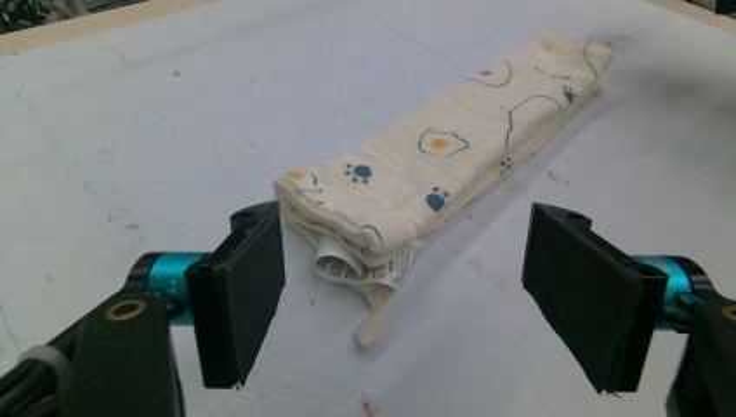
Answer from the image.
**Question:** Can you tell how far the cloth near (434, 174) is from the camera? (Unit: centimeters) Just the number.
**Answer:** 20.9

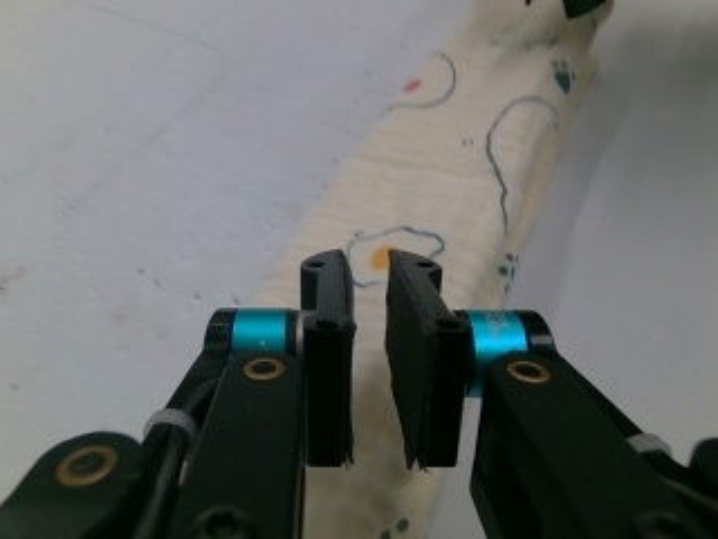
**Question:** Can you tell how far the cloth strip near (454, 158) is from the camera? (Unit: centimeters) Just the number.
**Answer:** 18.7

